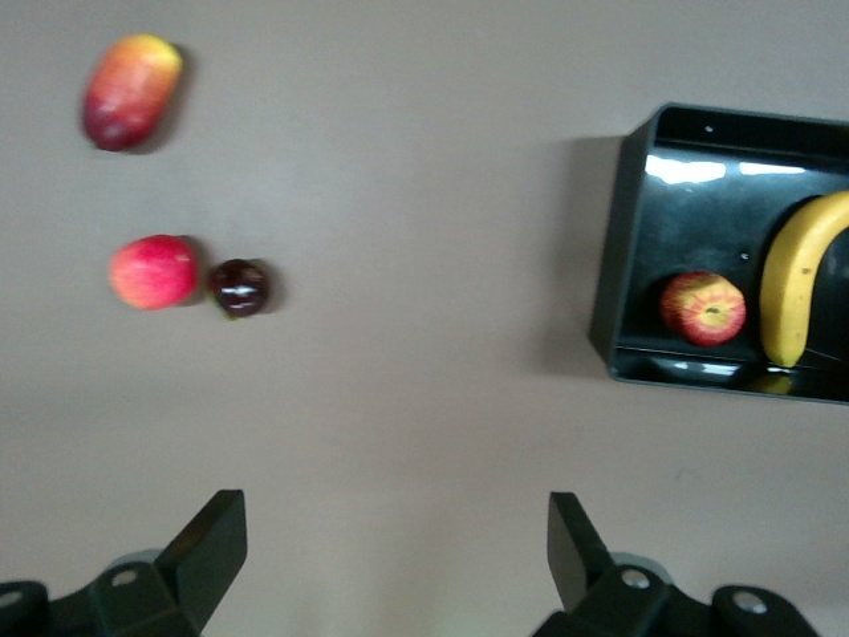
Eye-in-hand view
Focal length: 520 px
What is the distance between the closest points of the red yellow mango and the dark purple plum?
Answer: 13.9 centimetres
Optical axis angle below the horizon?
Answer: 78 deg
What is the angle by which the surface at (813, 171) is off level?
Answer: 0 deg
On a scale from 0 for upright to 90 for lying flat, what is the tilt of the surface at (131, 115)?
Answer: 54 deg
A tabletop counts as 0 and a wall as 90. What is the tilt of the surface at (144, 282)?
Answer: 14 deg
